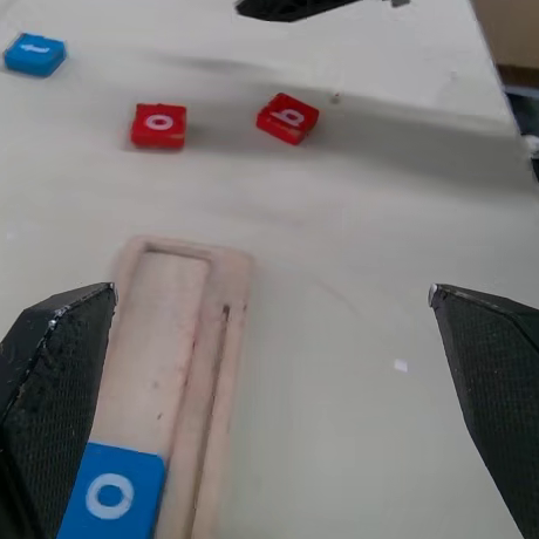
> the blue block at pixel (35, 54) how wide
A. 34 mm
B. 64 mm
A. 34 mm
